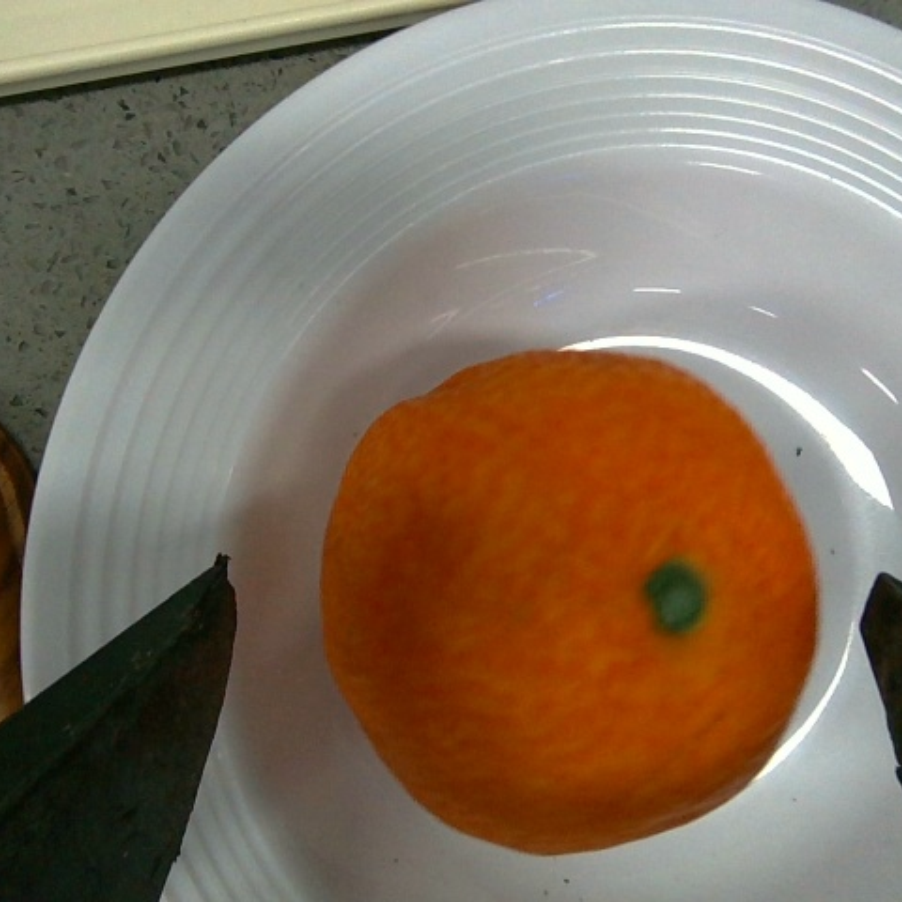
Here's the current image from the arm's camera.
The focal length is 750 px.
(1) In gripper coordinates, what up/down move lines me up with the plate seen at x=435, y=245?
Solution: 1.3 inches up.
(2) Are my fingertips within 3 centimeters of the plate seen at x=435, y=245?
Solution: No.
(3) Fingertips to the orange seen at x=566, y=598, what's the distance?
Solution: Approx. 0.7 inches.
